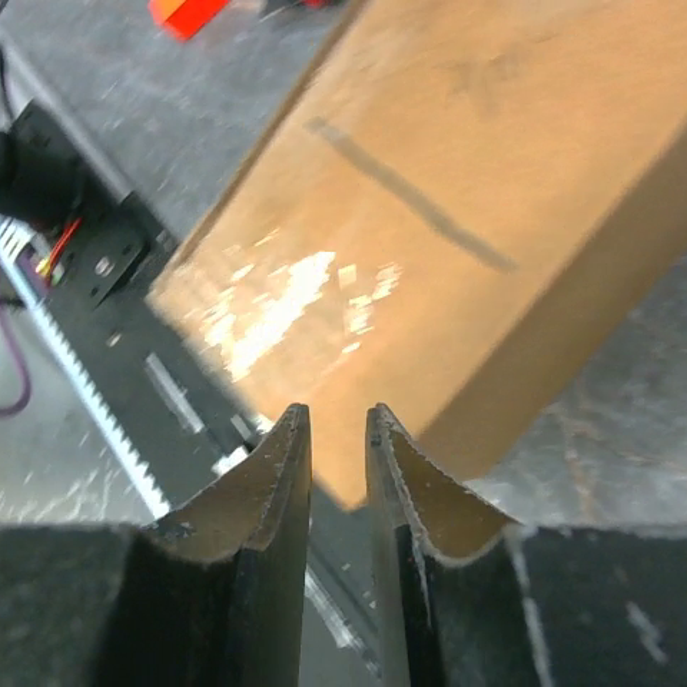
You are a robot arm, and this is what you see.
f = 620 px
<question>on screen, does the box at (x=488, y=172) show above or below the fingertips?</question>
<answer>above</answer>
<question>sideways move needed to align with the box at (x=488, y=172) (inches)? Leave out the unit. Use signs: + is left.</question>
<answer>-1.7</answer>
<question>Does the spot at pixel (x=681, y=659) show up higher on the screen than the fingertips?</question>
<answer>no</answer>
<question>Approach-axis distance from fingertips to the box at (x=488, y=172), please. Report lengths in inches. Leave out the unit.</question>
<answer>2.8</answer>
